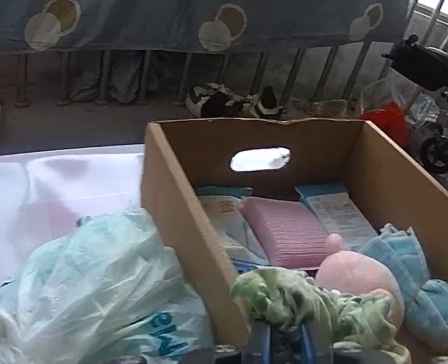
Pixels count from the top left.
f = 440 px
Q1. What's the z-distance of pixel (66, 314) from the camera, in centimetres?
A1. 24.8

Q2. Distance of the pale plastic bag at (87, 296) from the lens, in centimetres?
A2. 25.6

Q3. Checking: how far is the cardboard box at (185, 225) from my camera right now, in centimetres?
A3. 33.8

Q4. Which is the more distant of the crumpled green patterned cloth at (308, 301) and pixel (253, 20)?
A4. pixel (253, 20)

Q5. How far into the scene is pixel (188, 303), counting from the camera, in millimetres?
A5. 295

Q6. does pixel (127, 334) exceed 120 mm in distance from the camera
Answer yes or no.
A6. yes

